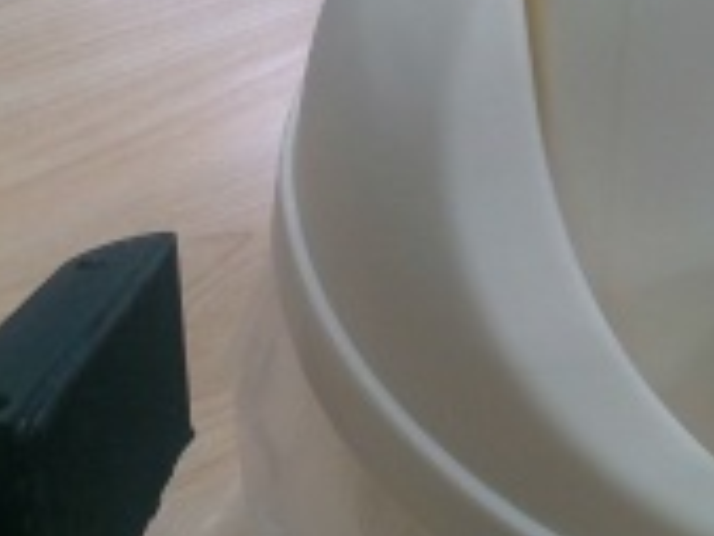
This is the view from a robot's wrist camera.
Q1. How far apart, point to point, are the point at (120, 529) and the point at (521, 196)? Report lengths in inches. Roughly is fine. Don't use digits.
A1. two inches

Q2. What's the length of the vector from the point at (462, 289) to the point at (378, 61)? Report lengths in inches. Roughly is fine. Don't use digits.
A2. one inch

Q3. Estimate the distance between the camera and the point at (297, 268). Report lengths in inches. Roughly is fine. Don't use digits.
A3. five inches

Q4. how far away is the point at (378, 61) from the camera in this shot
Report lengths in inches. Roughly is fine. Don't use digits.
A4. four inches

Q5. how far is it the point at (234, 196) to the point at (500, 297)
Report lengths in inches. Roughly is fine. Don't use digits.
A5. nine inches

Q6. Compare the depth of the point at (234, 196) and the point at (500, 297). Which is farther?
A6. the point at (234, 196)

